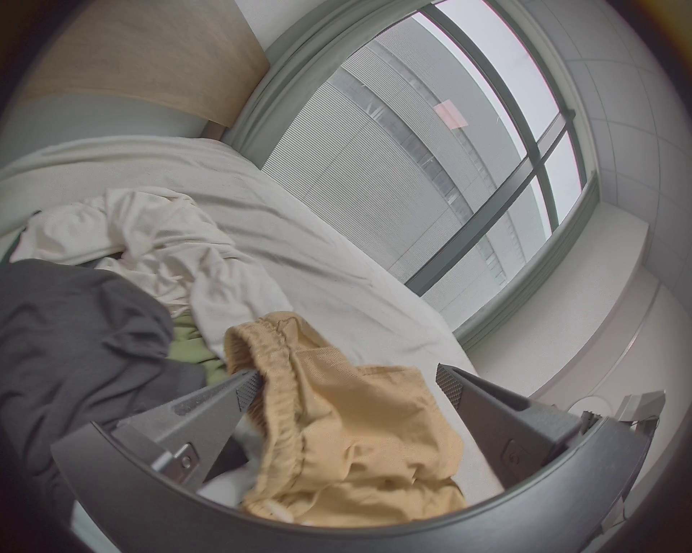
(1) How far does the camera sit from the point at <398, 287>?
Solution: 41.0 inches
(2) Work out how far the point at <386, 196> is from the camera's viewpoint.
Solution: 42.9 inches
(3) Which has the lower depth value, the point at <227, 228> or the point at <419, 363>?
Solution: the point at <227, 228>
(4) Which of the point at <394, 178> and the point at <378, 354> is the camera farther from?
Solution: the point at <394, 178>
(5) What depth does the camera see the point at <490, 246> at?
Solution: 49.7 inches
